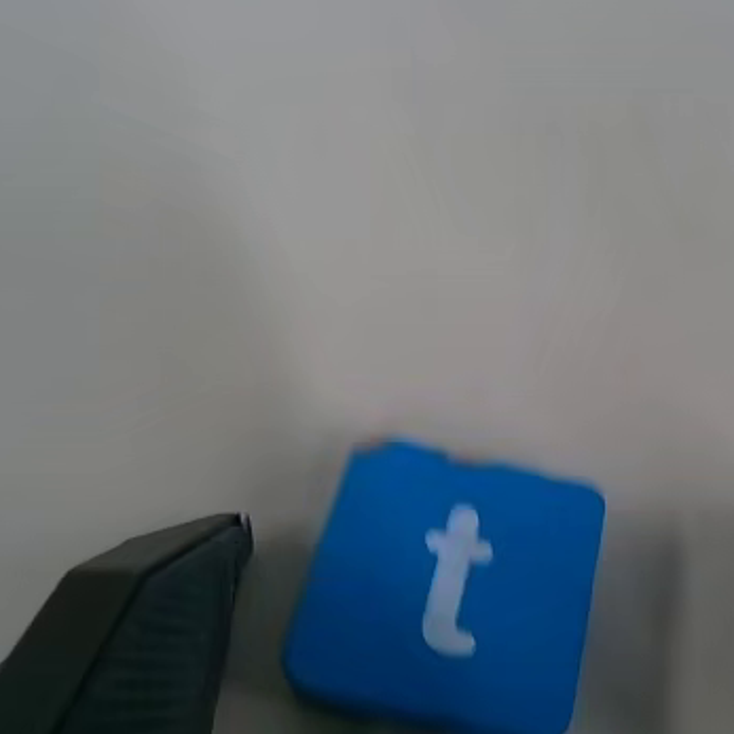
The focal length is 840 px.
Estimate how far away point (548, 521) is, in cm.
10.2
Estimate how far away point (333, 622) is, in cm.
9.5
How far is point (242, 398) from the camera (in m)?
0.122
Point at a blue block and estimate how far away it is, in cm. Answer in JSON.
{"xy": [443, 614], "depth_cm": 9.6}
